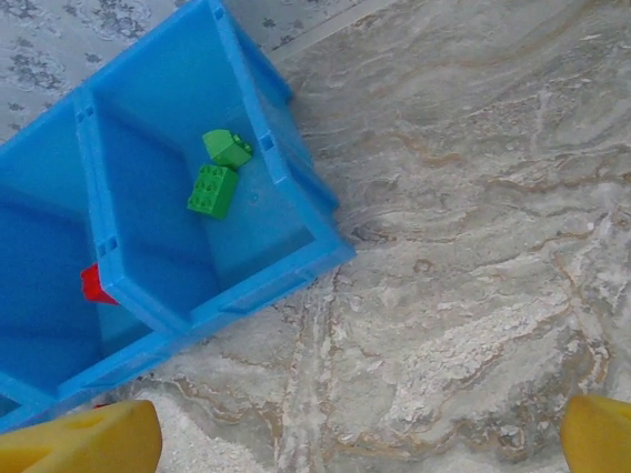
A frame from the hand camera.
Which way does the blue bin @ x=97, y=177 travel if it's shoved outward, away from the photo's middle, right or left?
Left.
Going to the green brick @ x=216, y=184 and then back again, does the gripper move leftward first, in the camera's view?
Yes.
